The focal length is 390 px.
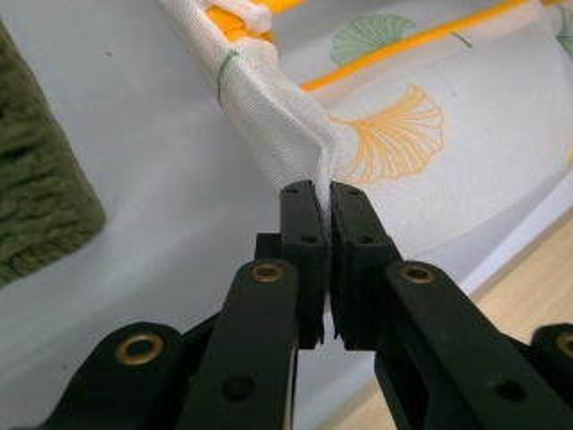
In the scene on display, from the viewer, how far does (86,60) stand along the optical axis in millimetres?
167

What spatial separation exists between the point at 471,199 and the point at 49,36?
7.68 inches

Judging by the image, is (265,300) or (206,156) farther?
(206,156)

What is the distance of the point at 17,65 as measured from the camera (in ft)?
0.227

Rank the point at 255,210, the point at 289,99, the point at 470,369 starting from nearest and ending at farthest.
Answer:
the point at 470,369 → the point at 289,99 → the point at 255,210

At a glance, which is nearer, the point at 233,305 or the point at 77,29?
the point at 233,305

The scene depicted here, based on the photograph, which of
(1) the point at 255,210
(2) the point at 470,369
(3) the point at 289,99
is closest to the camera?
(2) the point at 470,369

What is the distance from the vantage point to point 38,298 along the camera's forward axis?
0.429 feet

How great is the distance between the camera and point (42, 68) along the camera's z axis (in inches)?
6.34

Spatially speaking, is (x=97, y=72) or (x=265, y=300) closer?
(x=265, y=300)

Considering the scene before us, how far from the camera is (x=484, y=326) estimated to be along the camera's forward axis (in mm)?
59

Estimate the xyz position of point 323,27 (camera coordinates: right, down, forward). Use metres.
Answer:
(0.019, -0.095, 0.196)

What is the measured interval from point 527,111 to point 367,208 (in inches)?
5.80

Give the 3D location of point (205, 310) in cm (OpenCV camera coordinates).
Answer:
(-3.0, 3.5, 14.2)

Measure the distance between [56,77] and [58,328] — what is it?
0.102 metres

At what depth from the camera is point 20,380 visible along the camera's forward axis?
122 millimetres

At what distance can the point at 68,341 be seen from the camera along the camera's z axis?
0.128m

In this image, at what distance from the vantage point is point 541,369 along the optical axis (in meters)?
0.058

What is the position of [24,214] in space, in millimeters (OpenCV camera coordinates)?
(-73, 0, 108)

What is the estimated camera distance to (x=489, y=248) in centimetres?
17.6

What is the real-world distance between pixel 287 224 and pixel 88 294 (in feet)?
0.290

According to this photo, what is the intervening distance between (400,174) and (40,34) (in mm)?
164

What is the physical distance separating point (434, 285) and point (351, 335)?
0.022 metres
